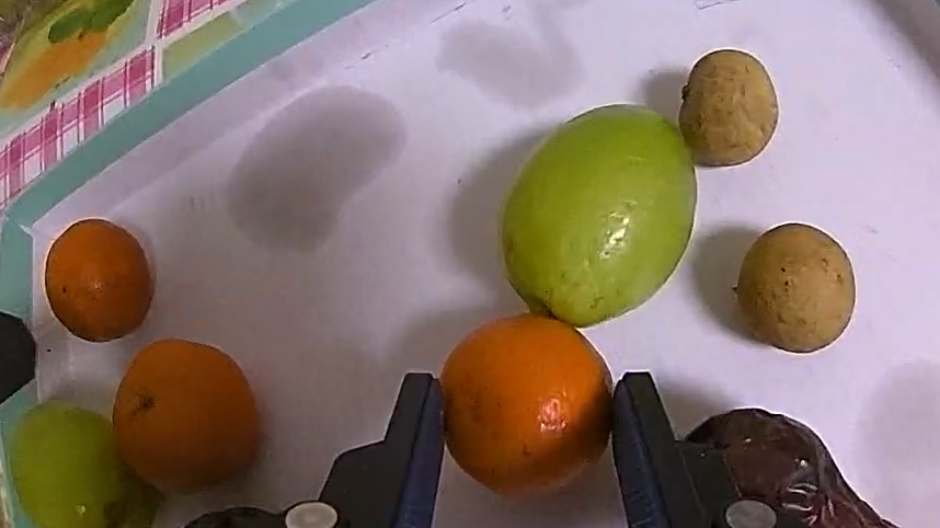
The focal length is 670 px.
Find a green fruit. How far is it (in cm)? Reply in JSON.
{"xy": [599, 211], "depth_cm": 12.8}
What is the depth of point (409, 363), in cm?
16.2
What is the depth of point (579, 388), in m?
0.11
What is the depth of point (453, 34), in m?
0.20
